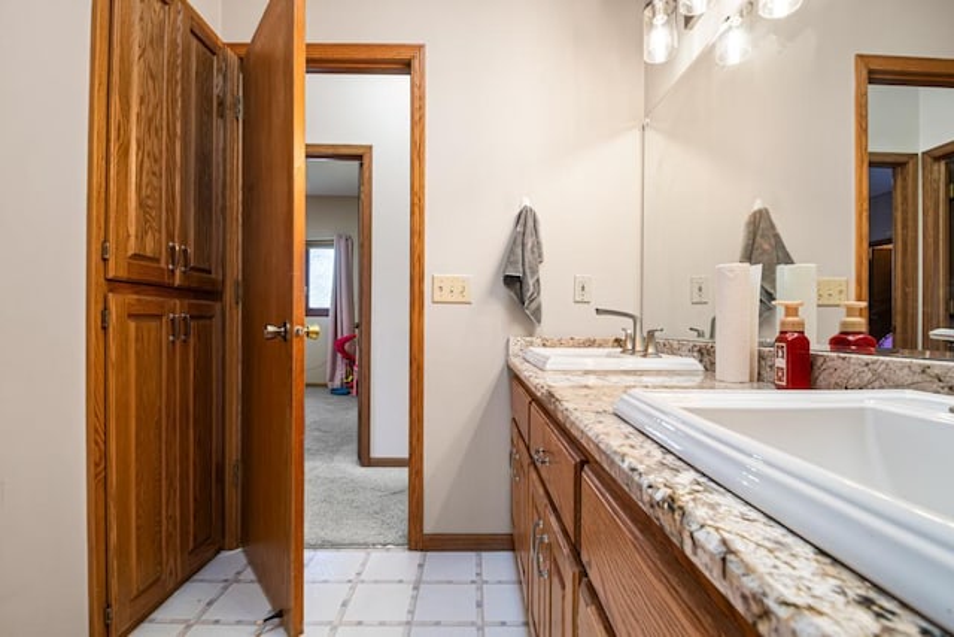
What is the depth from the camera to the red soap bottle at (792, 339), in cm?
93.3
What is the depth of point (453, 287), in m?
1.92
